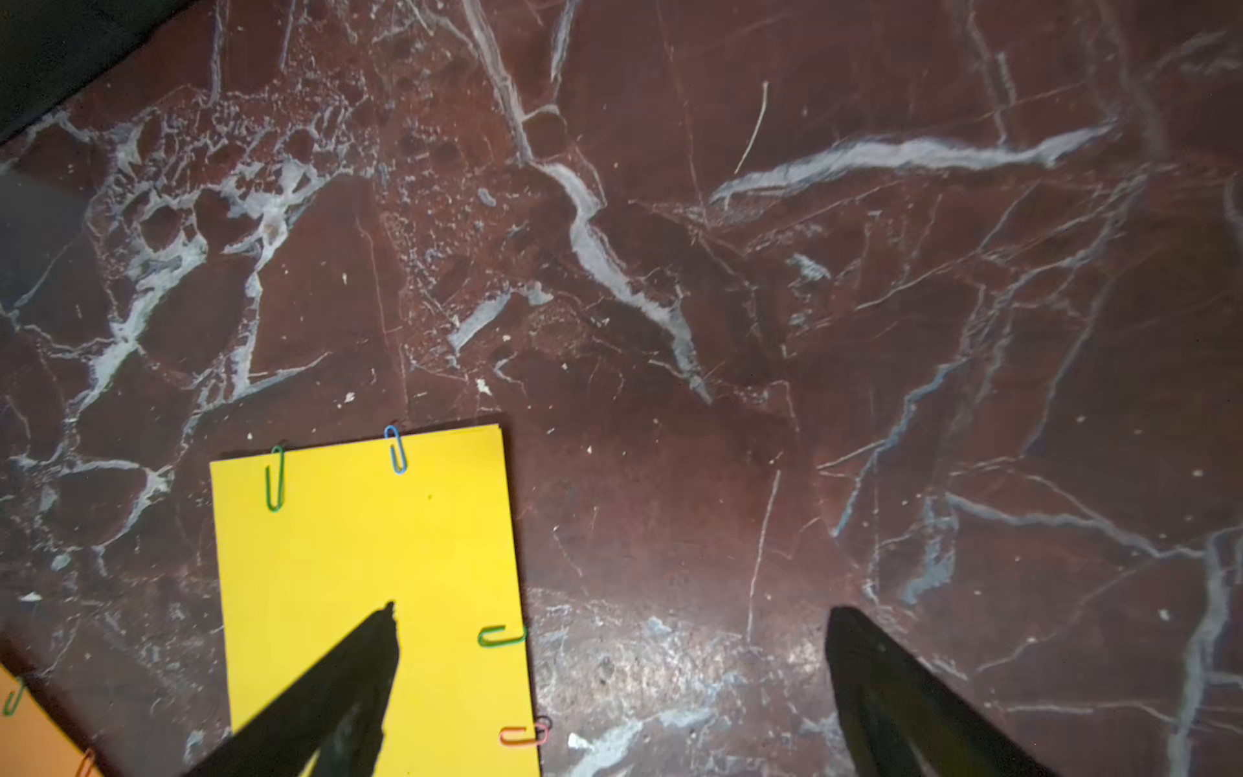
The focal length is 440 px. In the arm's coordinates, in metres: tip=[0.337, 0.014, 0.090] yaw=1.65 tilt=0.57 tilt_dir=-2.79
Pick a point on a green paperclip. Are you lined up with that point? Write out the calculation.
Green paperclip: at (489, 629)
Spot straight below the gripper: (647, 538)
Gap right in the image ≈ -0.066 m
Gap up in the image ≈ -0.038 m
Image right, in the arm's axes = (cos(yaw), sin(yaw)) = (cos(1.65), sin(1.65)) = (-0.079, 0.997)
Image up, in the arm's axes = (-sin(yaw), cos(yaw)) = (-0.997, -0.079)
Move = gap right * image right + gap up * image up = -0.066 * (-0.079, 0.997) + (-0.038) * (-0.997, -0.079) = (0.043, -0.063) m
Goal = tip + move = (0.337, 0.014) + (0.043, -0.063) = (0.380, -0.049) m
Length of the move = sqrt(0.043^2 + (-0.063)^2) = 0.076 m
Lined up (within 0.02 m)? 0.076 >= 0.02, so no
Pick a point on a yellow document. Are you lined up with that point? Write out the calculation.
Yellow document: at (369, 538)
Spot straight below the gripper: (647, 538)
Gap right in the image ≈ -0.124 m
Gap up in the image ≈ -0.006 m
Image right, in the arm's axes = (cos(yaw), sin(yaw)) = (cos(1.65), sin(1.65)) = (-0.079, 0.997)
Image up, in the arm's axes = (-sin(yaw), cos(yaw)) = (-0.997, -0.079)
Move = gap right * image right + gap up * image up = -0.124 * (-0.079, 0.997) + (-0.006) * (-0.997, -0.079) = (0.016, -0.123) m
Goal = tip + move = (0.337, 0.014) + (0.016, -0.123) = (0.353, -0.109) m
Length of the move = sqrt(0.016^2 + (-0.123)^2) = 0.124 m
Lined up (within 0.02 m)? 0.124 >= 0.02, so no
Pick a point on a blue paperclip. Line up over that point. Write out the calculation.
Blue paperclip: at (390, 427)
Spot straight below the gripper: (647, 538)
Gap right in the image ≈ -0.113 m
Gap up in the image ≈ 0.040 m
Image right, in the arm's axes = (cos(yaw), sin(yaw)) = (cos(1.65), sin(1.65)) = (-0.079, 0.997)
Image up, in the arm's axes = (-sin(yaw), cos(yaw)) = (-0.997, -0.079)
Move = gap right * image right + gap up * image up = -0.113 * (-0.079, 0.997) + 0.040 * (-0.997, -0.079) = (-0.031, -0.116) m
Goal = tip + move = (0.337, 0.014) + (-0.031, -0.116) = (0.306, -0.102) m
Length of the move = sqrt((-0.031)^2 + (-0.116)^2) = 0.120 m
Lined up before the move (within 0.02 m)? 0.120 >= 0.02, so no
